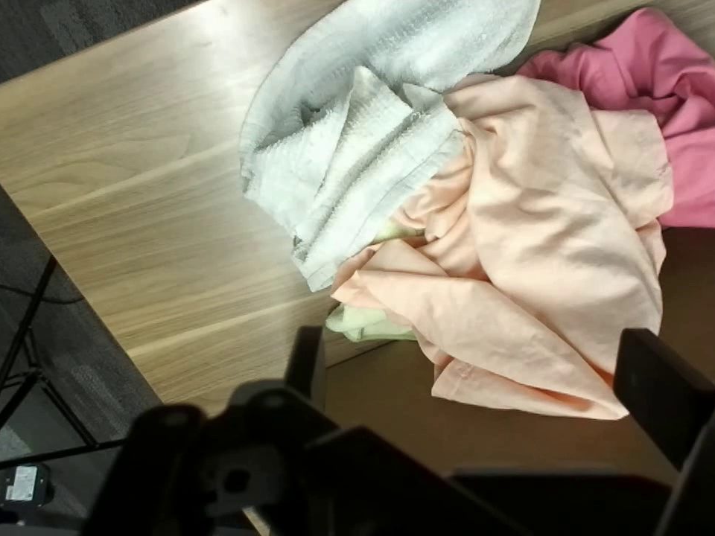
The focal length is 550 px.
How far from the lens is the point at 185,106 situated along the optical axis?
468 millimetres

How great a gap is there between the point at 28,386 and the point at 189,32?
4.319 feet

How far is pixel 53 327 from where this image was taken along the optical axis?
1.483 m

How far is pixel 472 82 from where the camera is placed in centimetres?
43.3

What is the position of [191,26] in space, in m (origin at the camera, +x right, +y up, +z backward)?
(-0.131, 0.191, -0.436)

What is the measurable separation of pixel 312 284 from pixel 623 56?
334 millimetres

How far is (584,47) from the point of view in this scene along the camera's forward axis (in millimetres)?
430

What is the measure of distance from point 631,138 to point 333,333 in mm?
338

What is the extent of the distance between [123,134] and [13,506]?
5.807 feet

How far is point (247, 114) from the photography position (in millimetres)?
467

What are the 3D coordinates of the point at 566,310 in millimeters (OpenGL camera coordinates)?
(156, -32, -404)

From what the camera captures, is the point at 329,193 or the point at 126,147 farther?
the point at 126,147

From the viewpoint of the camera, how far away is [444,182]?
0.434 metres

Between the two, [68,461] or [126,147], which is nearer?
[126,147]

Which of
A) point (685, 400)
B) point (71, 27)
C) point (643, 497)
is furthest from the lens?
point (71, 27)

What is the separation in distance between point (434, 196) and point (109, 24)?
0.942 meters

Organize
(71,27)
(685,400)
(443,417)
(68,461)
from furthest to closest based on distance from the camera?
(68,461), (71,27), (443,417), (685,400)

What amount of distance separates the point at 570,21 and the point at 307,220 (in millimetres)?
270

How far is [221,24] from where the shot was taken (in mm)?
436

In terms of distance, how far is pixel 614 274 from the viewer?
1.287ft

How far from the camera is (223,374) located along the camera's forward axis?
2.015 ft

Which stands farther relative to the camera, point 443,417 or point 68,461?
point 68,461

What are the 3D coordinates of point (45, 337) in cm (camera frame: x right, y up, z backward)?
(-84.4, -18.9, -149.7)
